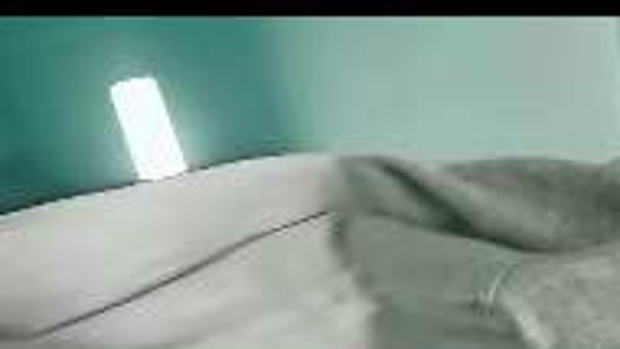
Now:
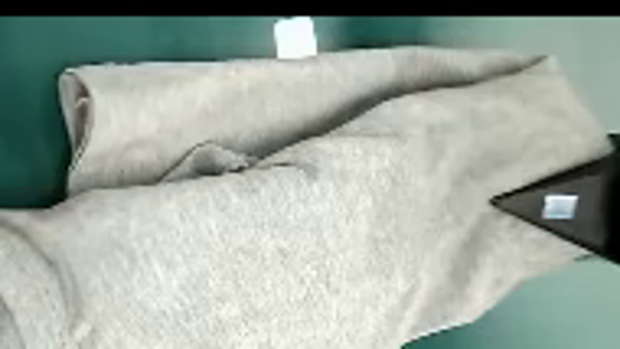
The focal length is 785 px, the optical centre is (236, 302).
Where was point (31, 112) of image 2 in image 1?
out of view
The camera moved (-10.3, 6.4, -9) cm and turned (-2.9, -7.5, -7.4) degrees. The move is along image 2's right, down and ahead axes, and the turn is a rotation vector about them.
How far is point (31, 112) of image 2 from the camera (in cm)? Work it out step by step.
In image 1: out of view, so can't triangulate
Depth by eye ≈ 30.9 cm
